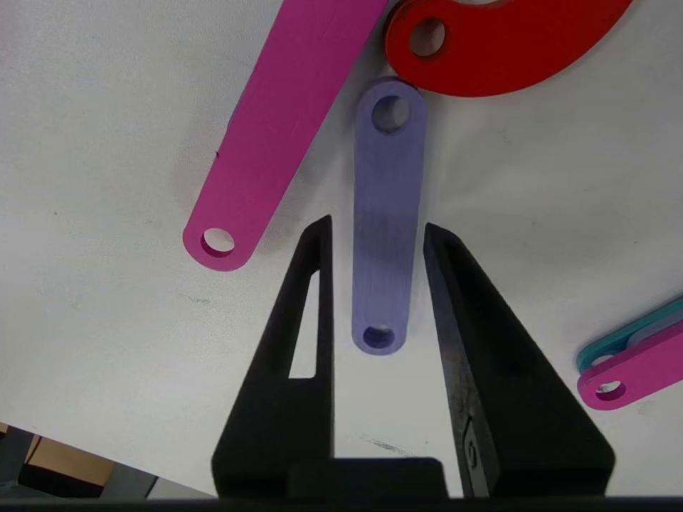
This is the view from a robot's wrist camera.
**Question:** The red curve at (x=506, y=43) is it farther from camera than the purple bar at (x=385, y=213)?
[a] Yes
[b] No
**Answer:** b

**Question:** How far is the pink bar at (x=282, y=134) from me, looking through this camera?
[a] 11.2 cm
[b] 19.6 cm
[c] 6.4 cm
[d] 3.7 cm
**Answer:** a

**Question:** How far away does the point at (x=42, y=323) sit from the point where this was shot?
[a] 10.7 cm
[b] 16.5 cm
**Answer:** b

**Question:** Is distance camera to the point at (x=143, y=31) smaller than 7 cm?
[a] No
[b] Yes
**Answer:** a

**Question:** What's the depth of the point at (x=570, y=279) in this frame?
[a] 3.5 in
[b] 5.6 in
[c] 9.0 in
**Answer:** b

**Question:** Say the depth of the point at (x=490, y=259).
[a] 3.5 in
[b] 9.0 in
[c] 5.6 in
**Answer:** c

